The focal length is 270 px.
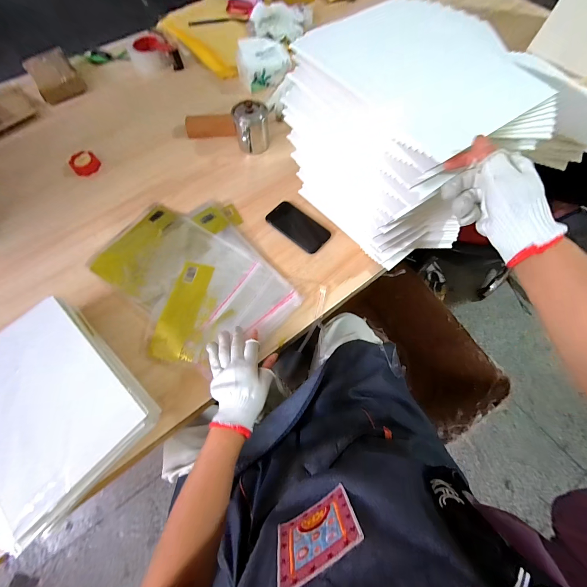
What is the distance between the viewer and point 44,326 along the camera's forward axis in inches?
17.79

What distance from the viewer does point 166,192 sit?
0.676m

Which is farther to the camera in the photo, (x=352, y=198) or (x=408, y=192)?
(x=352, y=198)

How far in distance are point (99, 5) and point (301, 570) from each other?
8.188 feet

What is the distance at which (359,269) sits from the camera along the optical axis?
0.607 m

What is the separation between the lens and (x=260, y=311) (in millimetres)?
569

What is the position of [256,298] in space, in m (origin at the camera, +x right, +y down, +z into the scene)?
(-0.078, 0.011, 0.580)

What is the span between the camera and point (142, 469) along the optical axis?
1.090m

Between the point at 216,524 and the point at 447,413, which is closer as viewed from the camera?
the point at 216,524

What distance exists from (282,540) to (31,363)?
45.2cm

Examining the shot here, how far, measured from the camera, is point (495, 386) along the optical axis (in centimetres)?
83.5

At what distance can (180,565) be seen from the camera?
31.1cm

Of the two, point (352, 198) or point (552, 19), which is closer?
point (352, 198)

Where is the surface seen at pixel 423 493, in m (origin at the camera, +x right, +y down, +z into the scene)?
(0.115, 0.178, 0.244)

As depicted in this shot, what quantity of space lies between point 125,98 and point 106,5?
1.400 metres

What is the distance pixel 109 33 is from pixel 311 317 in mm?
2160

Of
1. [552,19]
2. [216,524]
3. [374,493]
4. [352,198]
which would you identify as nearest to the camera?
[374,493]

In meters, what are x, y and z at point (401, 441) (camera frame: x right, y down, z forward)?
(0.176, 0.242, 0.449)

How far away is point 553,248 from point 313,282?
1.267 feet

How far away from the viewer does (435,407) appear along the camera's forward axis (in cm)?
124.9

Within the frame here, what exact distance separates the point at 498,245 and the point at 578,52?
3.296 ft

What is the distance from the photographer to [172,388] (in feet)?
1.651

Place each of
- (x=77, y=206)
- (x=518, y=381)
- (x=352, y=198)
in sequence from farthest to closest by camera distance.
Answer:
1. (x=518, y=381)
2. (x=77, y=206)
3. (x=352, y=198)
